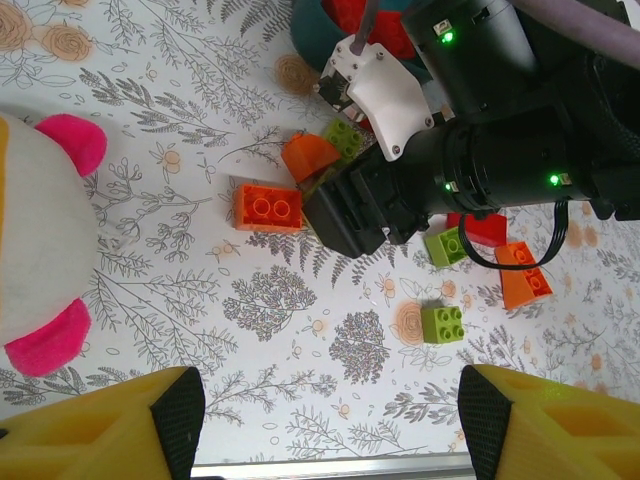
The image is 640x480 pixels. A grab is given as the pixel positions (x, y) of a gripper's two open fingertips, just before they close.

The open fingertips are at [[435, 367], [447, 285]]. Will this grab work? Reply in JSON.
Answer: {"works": true}

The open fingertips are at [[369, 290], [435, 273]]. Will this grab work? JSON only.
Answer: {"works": false, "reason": "misses"}

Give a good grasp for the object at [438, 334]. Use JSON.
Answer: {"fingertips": [[406, 329], [467, 315]]}

